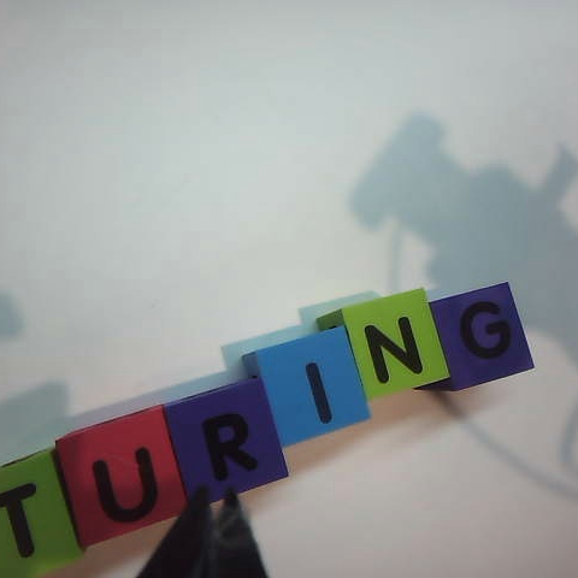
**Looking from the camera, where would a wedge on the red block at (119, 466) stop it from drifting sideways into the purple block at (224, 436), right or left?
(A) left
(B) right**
B

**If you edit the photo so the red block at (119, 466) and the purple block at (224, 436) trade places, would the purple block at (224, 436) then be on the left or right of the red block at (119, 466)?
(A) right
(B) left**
B

